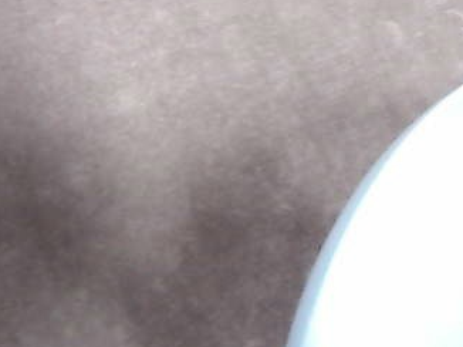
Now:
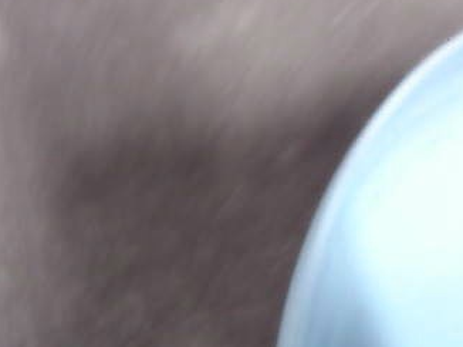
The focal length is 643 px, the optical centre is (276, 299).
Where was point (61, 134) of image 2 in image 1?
out of view
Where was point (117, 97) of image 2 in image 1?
out of view
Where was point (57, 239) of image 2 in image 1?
out of view
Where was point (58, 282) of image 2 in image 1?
out of view
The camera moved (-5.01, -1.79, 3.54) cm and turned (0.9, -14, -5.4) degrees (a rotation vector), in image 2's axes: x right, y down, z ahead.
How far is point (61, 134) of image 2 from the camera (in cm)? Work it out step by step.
Same point in image 1: out of view, so can't triangulate
Depth by eye ~ 21.6 cm
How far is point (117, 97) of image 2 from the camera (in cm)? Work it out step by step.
Same point in image 1: out of view, so can't triangulate
Depth by eye ~ 22.1 cm
